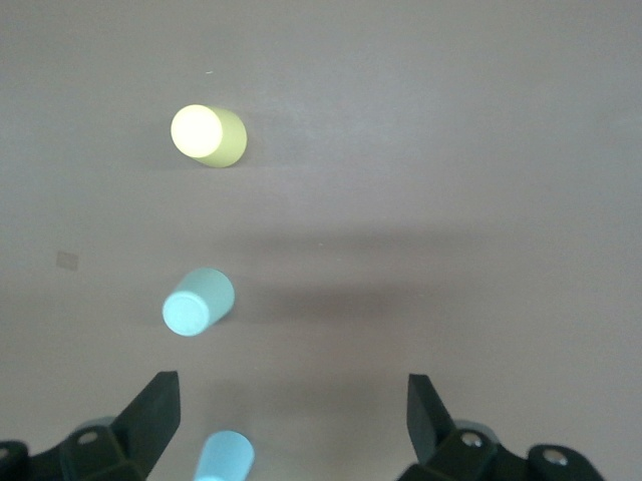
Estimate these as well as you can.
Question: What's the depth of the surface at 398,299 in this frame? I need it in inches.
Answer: 21.0 inches

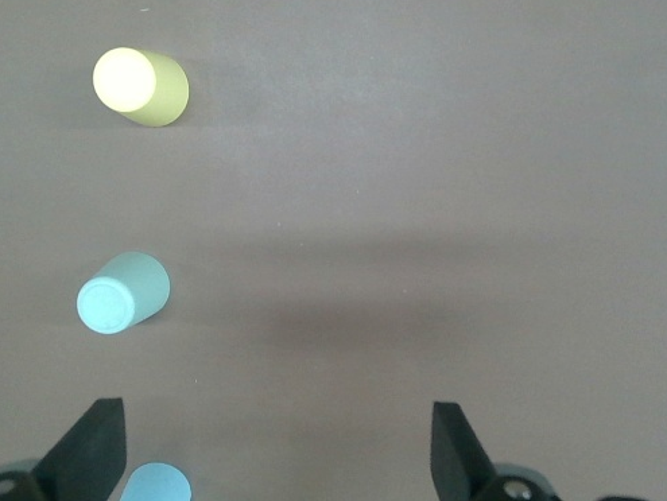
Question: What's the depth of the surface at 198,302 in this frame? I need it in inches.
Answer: 22.7 inches

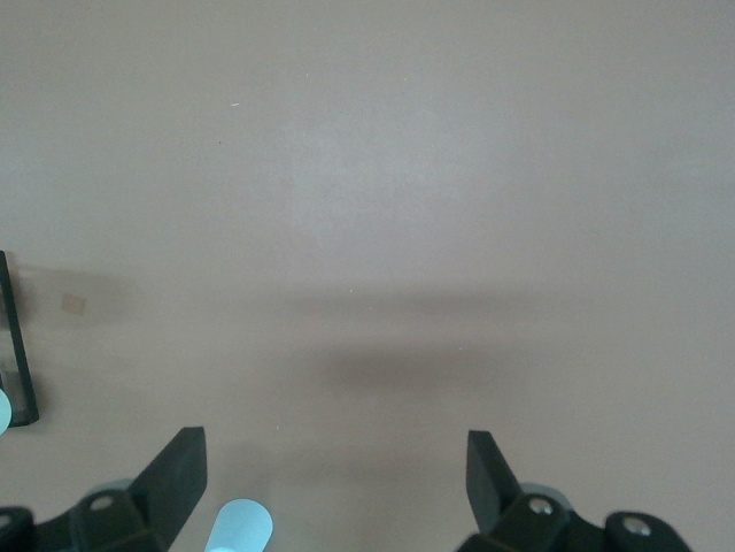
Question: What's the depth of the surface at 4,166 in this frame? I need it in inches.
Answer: 21.3 inches

